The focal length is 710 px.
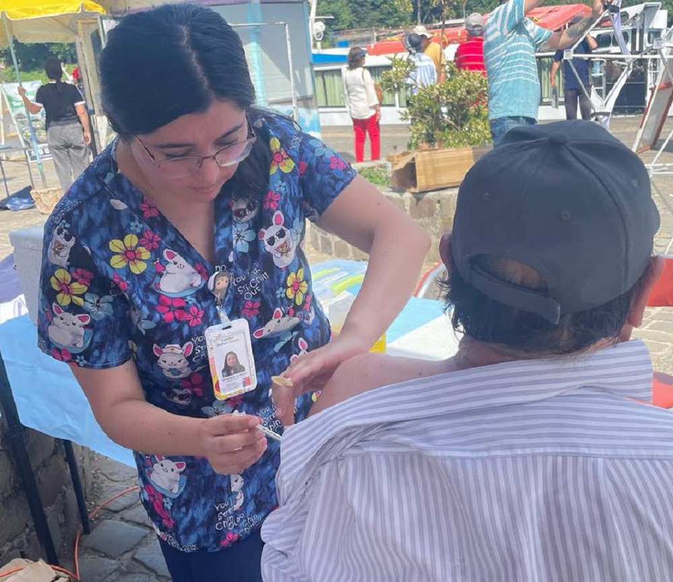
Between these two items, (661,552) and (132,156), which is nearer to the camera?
(661,552)

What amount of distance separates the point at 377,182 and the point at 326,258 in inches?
43.0

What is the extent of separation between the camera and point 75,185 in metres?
1.45

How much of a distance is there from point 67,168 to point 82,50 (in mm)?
1918

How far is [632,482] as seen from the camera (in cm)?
80

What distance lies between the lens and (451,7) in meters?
8.83

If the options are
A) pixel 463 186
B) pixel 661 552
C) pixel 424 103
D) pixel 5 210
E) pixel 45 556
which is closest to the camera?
pixel 661 552

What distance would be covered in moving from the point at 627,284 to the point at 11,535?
8.30ft

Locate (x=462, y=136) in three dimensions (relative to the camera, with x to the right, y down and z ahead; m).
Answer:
(1.16, -1.42, 6.56)

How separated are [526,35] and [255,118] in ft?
14.4

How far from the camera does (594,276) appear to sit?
86 cm

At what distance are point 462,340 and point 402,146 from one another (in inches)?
500

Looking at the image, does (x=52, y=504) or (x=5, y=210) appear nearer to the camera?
(x=52, y=504)

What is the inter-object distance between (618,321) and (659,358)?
139 inches

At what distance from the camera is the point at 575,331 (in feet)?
2.96

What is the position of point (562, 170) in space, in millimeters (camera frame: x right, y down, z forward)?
(272, -145, 858)

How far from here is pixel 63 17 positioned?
9312 mm

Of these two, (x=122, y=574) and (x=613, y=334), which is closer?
(x=613, y=334)

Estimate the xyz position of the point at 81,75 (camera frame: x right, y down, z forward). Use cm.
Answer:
(-403, -342, 1129)

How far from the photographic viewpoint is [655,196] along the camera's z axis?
24.5ft

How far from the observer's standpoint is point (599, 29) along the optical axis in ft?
49.1

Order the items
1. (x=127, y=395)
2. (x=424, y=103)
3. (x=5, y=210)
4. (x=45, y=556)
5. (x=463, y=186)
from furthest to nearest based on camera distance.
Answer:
(x=5, y=210) > (x=424, y=103) > (x=45, y=556) > (x=127, y=395) > (x=463, y=186)

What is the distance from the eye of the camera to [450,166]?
6086mm
